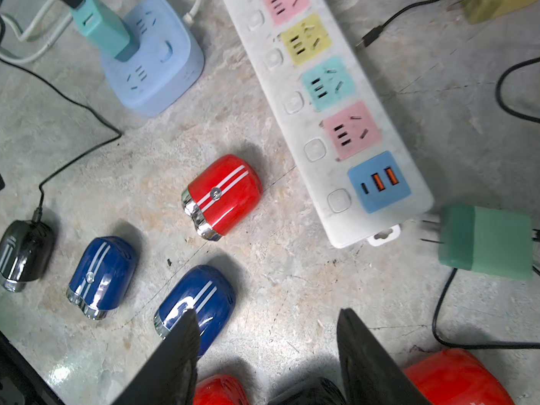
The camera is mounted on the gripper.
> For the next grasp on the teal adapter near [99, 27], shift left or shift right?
Hmm, left.
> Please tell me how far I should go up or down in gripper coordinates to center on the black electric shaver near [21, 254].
Move 11.1cm down.
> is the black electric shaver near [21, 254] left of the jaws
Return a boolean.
True
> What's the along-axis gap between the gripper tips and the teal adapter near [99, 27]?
Approximately 19.6cm.
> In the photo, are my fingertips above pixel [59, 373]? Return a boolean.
True.
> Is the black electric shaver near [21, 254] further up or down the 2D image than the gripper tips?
The black electric shaver near [21, 254] is further up in the 2D image.
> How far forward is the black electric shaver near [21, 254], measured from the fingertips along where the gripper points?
Looks like 15.6cm.
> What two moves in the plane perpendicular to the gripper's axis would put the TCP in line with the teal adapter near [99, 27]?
Move 14.7cm left and 9.7cm up.
